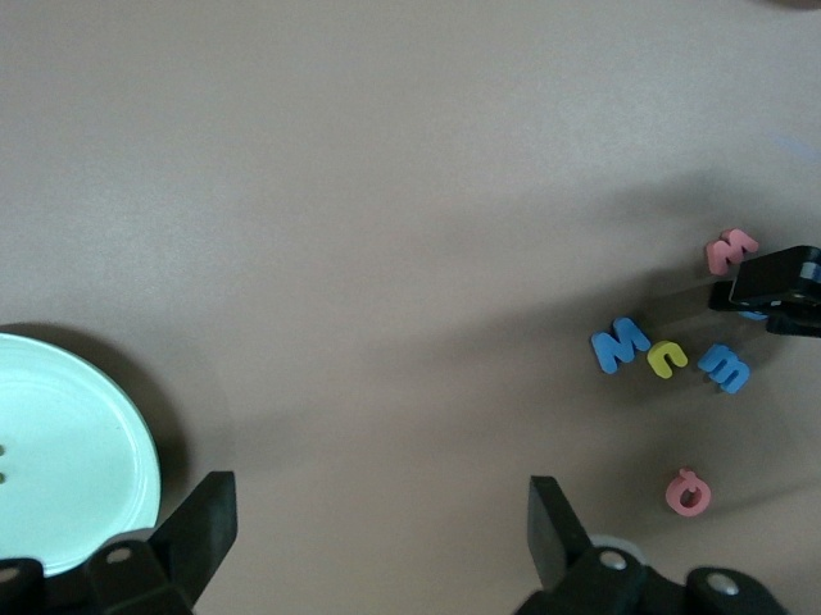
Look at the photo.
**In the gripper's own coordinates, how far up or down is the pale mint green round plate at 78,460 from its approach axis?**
down: 5.6 centimetres

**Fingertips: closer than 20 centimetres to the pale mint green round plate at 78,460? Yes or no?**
no

